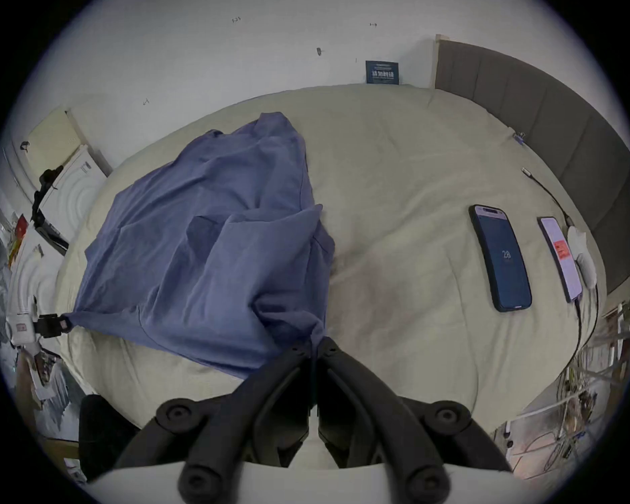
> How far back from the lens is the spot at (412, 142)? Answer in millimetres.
286 mm
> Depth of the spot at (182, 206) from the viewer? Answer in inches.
10.3 in
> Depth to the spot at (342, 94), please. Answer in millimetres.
511 mm
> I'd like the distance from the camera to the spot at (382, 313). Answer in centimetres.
16.1 cm
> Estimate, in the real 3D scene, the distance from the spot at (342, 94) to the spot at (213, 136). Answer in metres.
0.463 m
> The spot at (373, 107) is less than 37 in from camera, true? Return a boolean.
true
